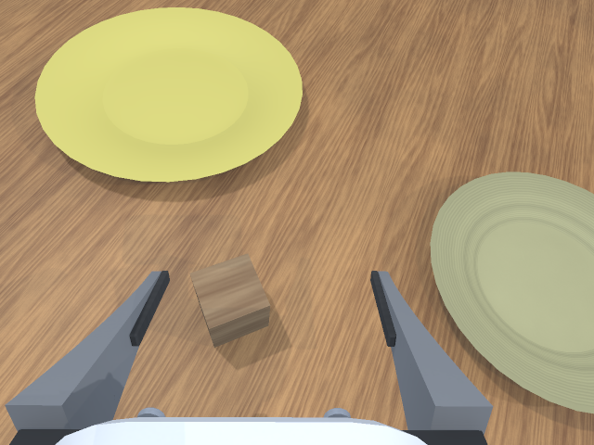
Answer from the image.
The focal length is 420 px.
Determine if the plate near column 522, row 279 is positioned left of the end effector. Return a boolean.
False
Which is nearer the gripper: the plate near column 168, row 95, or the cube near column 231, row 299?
The cube
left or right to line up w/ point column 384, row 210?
Right
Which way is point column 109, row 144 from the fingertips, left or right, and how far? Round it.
0.11m left
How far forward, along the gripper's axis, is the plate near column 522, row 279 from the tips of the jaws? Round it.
0.09m
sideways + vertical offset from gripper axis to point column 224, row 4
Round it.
0.06m left; 0.08m up
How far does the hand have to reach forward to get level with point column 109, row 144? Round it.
0.14m
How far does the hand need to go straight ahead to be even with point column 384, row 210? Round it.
0.13m
